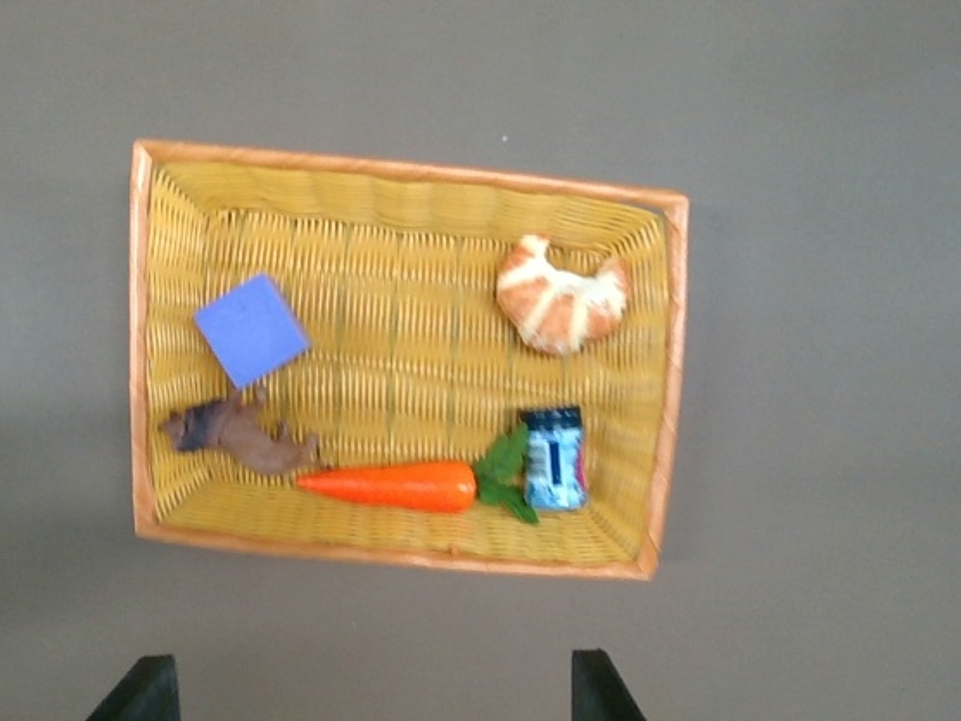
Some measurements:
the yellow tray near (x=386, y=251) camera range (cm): 53.4
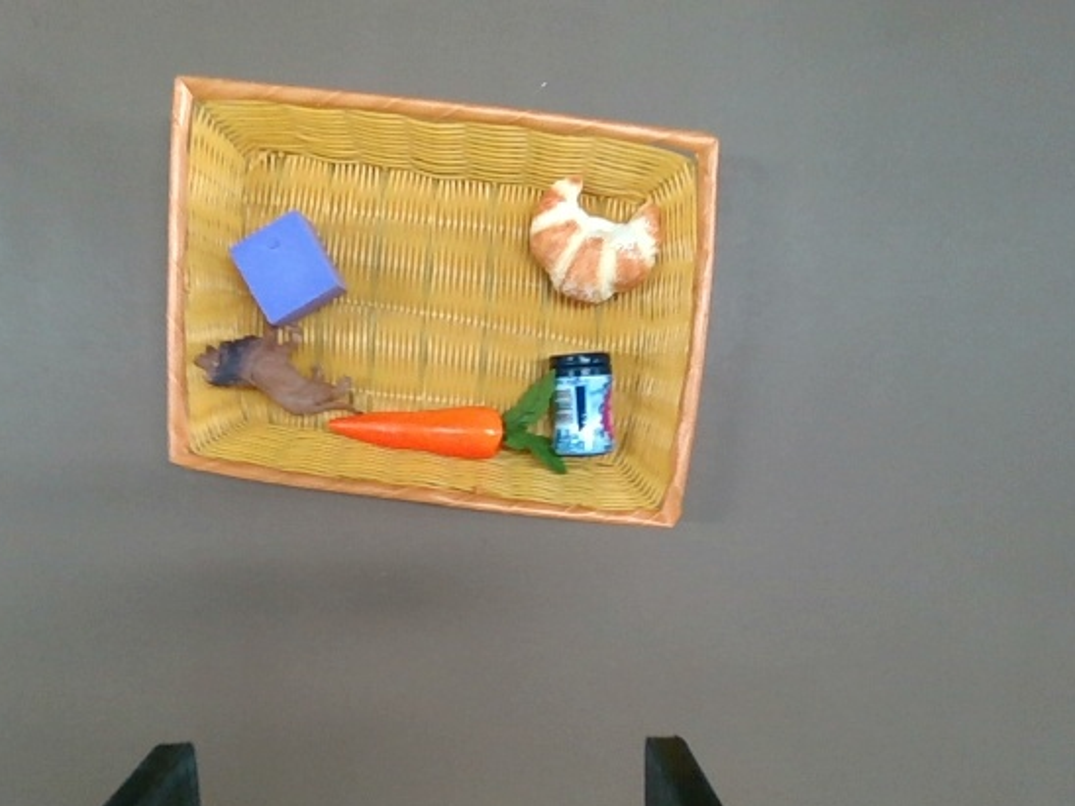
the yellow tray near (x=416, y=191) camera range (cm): 60.8
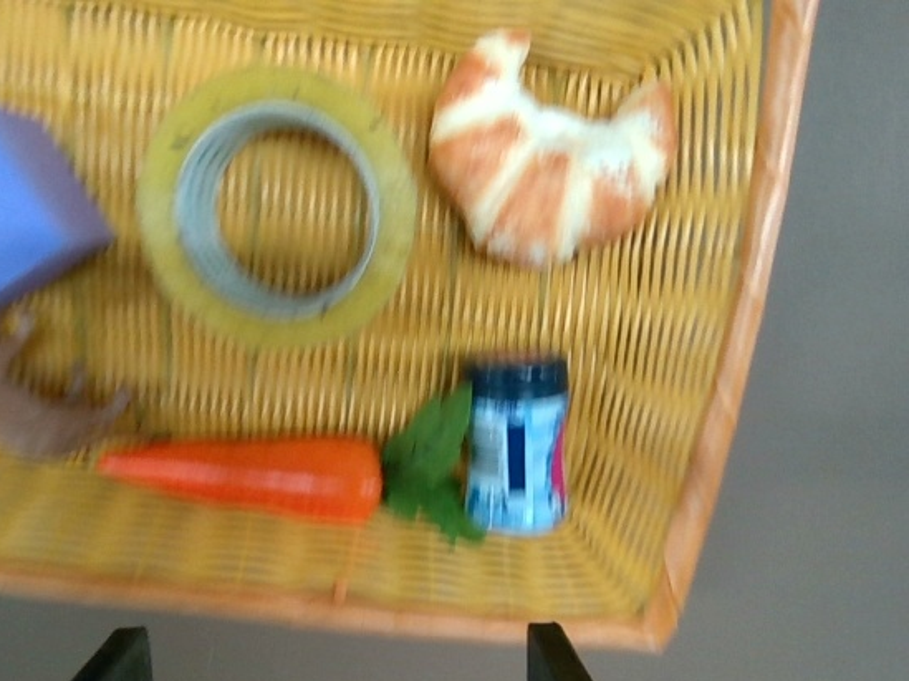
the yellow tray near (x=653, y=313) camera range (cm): 29.0
